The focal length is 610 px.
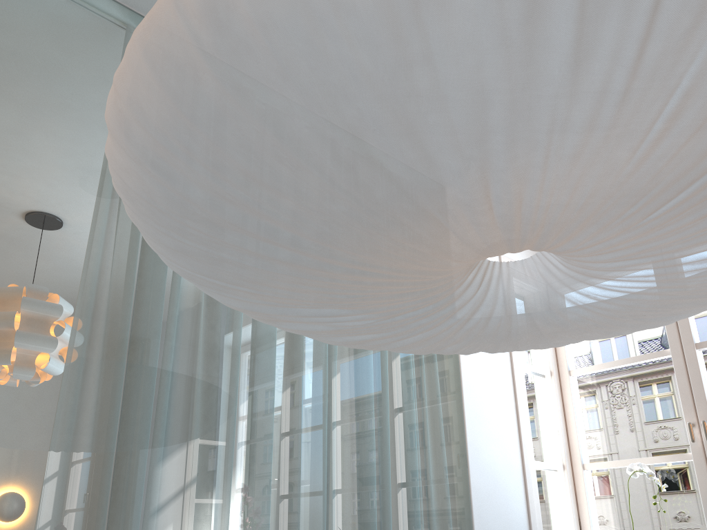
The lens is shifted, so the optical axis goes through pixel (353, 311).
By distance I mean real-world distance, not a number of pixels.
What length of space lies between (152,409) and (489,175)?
1.36 meters

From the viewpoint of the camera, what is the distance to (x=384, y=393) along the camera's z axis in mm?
2519

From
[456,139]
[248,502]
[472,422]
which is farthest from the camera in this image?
[472,422]

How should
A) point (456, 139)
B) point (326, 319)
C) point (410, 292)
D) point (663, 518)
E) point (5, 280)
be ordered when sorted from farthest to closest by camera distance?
point (663, 518)
point (5, 280)
point (326, 319)
point (410, 292)
point (456, 139)

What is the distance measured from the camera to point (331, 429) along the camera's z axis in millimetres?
2268

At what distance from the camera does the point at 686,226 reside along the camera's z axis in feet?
2.97

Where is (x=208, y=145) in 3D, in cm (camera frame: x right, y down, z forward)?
(-19, -22, 81)

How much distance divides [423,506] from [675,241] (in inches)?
71.2

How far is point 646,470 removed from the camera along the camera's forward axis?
2969 millimetres

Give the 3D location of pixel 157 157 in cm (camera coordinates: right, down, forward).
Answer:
(-28, -22, 88)

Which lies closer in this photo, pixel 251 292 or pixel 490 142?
pixel 490 142

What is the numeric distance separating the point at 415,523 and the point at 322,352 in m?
0.78

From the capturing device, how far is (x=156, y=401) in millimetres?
1826

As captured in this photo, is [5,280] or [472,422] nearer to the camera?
[5,280]

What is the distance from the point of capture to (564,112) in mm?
694

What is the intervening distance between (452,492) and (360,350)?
0.76 metres

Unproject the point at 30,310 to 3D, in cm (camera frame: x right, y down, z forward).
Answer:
(-87, 0, 165)

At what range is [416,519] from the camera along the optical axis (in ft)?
8.04

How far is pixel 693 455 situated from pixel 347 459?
181 centimetres

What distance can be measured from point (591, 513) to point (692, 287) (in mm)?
21558

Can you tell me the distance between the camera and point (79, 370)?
1.70 m

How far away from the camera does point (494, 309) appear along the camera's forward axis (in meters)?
1.28

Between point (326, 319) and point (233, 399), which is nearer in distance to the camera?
point (326, 319)
